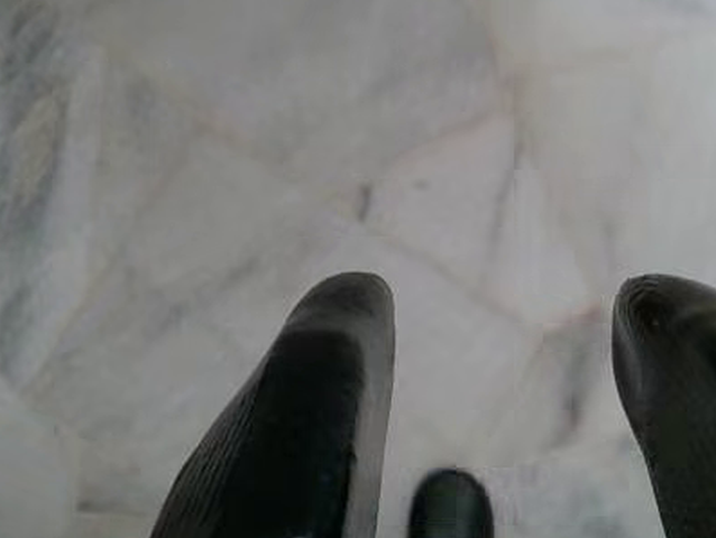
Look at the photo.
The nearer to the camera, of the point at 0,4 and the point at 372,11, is the point at 372,11.
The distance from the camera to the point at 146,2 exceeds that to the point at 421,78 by 0.107m.
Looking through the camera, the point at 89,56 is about 0.816m away.
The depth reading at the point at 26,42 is 0.845m.
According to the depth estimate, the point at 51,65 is 0.828m from the camera.
